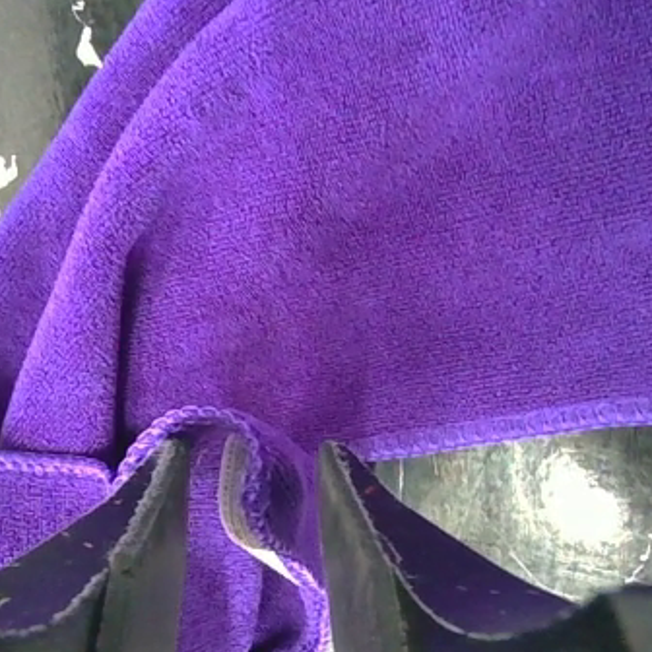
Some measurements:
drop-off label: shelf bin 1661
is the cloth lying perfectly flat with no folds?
no, it's folded and bunched up
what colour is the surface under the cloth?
it's a dark grey or blackish colour with some pale marks.
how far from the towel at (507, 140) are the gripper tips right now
8.0 centimetres.
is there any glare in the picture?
yes, there's a bright glare spot on the dark surface at the lower right.
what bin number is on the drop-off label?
the label says bin 1661.
